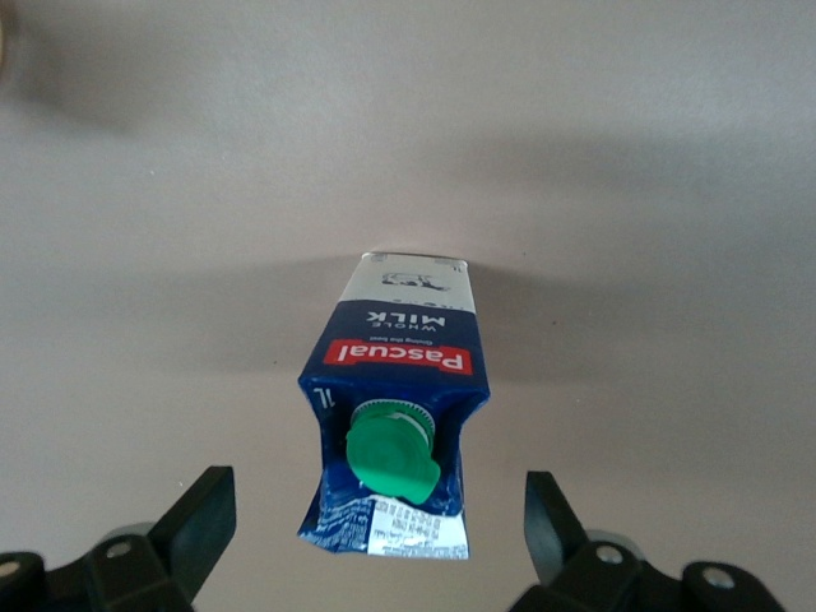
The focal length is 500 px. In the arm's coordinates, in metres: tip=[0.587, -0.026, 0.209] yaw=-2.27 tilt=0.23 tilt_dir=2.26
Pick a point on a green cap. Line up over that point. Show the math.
Green cap: at (389, 440)
Spot straight below the gripper: (383, 482)
Offset right in the picture ≈ 0.003 m
Offset up in the picture ≈ 0.015 m
Picture right, in the arm's axes = (cos(yaw), sin(yaw)) = (cos(-2.27), sin(-2.27)) = (-0.644, -0.765)
Picture up, in the arm's axes = (-sin(yaw), cos(yaw)) = (0.765, -0.644)
Move = offset right × picture right + offset up × picture up = 0.003 × (-0.644, -0.765) + 0.015 × (0.765, -0.644) = (0.010, -0.012) m
New position = tip + move = (0.587, -0.026) + (0.010, -0.012) = (0.597, -0.038) m
Distance to move = √(0.010² + (-0.012)²) = 0.016 m
Lined up to begin with (within 0.02 m)? 0.016 < 0.02, so yes
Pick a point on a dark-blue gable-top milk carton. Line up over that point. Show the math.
Dark-blue gable-top milk carton: at (392, 381)
Spot straight below the gripper: (383, 482)
Offset right in the picture ≈ 0.003 m
Offset up in the picture ≈ 0.031 m
Picture right, in the arm's axes = (cos(yaw), sin(yaw)) = (cos(-2.27), sin(-2.27)) = (-0.644, -0.765)
Picture up, in the arm's axes = (-sin(yaw), cos(yaw)) = (0.765, -0.644)
Move = offset right × picture right + offset up × picture up = 0.003 × (-0.644, -0.765) + 0.031 × (0.765, -0.644) = (0.022, -0.022) m
New position = tip + move = (0.587, -0.026) + (0.022, -0.022) = (0.609, -0.048) m
Distance to move = √(0.022² + (-0.022)²) = 0.031 m
Lined up to begin with (within 0.02 m)? 0.031 ≥ 0.02, so no
